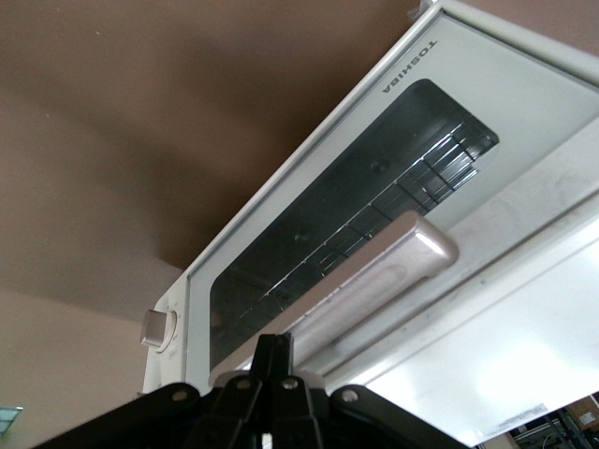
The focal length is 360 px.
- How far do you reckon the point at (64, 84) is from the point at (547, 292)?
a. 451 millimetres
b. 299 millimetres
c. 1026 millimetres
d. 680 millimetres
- b
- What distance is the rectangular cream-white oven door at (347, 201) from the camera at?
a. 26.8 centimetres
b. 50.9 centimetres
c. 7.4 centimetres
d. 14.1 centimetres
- a
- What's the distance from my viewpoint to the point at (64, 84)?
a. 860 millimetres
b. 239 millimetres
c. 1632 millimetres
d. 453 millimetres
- b
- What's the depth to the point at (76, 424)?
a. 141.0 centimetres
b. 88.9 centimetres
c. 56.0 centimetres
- c
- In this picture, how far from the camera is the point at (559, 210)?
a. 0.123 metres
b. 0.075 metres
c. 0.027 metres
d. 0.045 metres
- a
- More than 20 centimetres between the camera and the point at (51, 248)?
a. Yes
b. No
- a
